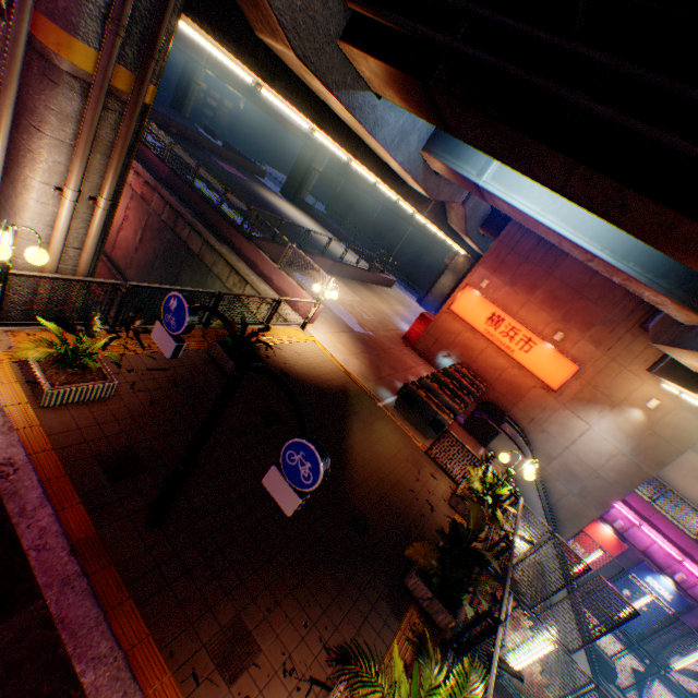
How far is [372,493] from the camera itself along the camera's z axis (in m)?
8.54

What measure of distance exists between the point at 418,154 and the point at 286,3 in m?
6.88

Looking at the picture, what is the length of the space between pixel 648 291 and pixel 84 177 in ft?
44.5

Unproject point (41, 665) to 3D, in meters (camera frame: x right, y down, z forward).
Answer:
(-3.16, 3.26, 3.59)

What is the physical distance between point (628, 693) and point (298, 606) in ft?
74.3

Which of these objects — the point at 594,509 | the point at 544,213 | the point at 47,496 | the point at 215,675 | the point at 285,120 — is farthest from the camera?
the point at 285,120

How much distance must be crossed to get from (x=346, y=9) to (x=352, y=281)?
19.0 meters

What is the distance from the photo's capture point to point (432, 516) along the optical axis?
915 centimetres

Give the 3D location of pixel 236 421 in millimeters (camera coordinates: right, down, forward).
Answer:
(-2551, 1639, 7887)

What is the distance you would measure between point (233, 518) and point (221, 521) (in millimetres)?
222

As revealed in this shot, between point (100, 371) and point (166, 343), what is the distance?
2677 millimetres

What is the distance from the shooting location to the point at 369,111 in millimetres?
9297

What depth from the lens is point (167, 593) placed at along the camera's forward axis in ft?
15.3

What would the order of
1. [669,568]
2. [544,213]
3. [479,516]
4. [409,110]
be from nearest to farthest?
[479,516]
[409,110]
[544,213]
[669,568]

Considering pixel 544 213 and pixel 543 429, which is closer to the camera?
pixel 544 213

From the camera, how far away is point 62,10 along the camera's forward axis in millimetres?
5004

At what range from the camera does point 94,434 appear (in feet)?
19.1

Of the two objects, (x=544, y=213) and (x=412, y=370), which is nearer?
(x=544, y=213)

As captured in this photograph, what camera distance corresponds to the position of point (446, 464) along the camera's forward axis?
11828 millimetres

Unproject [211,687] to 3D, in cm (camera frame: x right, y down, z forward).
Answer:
(-165, 405, 417)

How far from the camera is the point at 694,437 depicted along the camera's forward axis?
14766 mm

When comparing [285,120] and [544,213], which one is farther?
[285,120]

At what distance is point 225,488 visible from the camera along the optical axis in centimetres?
640
